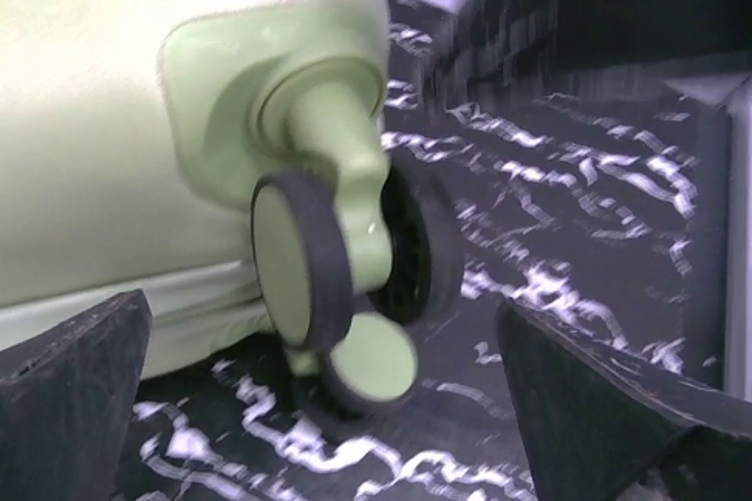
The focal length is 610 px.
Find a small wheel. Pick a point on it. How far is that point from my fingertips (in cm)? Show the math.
Where the fingertips would meet: at (325, 313), depth ≈ 14.9 cm
Small wheel: at (421, 286), depth ≈ 18.4 cm
Forward = object depth − fingertip depth = 18.4 − 14.9 = 3.5 cm
Right of the fingertips ≈ 2.9 cm
Down from the fingertips ≈ -0.3 cm
Total distance = √(forward² + right² + down²) = √(3.5² + 2.9² + (-0.3)²) = 4.6 cm
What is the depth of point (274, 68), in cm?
17.2
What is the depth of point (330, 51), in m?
0.173
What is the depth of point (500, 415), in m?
0.345
